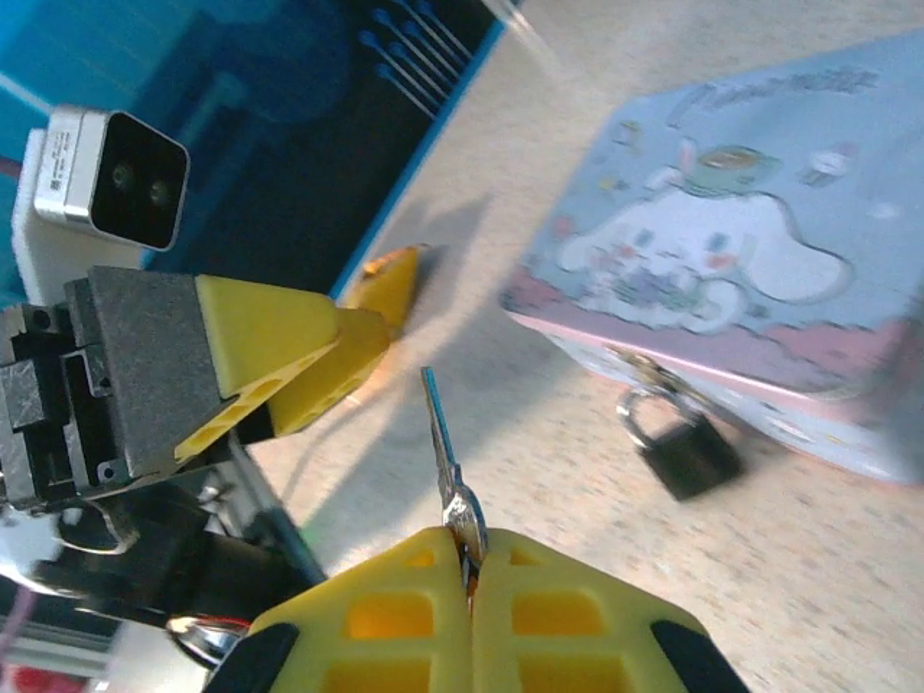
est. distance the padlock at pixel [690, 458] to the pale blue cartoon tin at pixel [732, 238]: 0.087m
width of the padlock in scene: 0.029m
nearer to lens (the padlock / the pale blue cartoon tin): the pale blue cartoon tin
